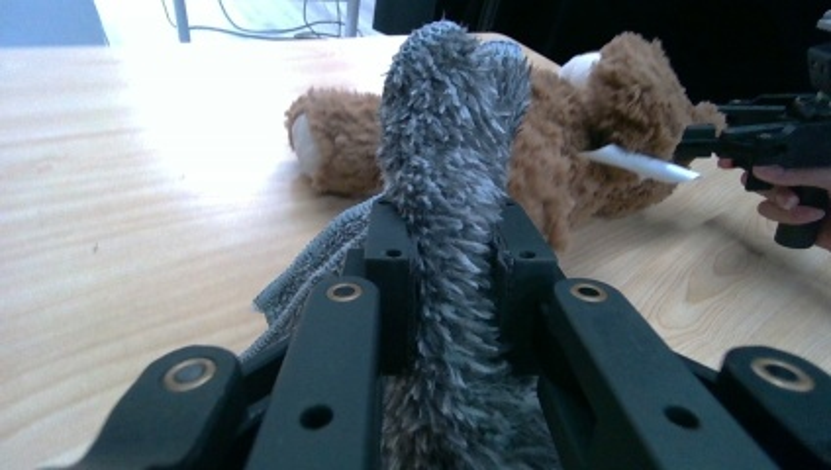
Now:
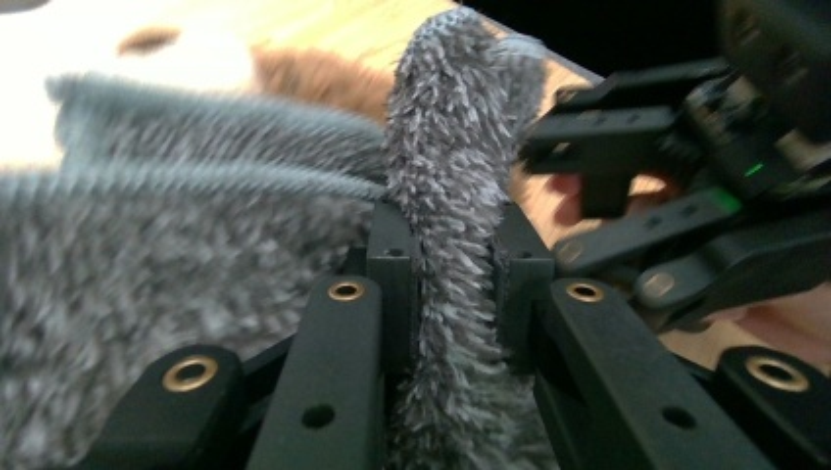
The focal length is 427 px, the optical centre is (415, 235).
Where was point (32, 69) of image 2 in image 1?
hidden
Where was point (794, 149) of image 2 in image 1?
out of view
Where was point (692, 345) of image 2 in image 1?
[797, 273]
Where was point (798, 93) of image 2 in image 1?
out of view
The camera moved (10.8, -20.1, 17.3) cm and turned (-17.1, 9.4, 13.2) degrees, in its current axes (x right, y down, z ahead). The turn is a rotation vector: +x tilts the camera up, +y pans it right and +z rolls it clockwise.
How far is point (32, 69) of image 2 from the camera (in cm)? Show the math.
In image 1: hidden, so can't triangulate
Depth by eye ≈ 24.5 cm
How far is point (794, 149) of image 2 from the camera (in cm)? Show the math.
In image 1: out of view, so can't triangulate
Depth by eye ≈ 10.3 cm
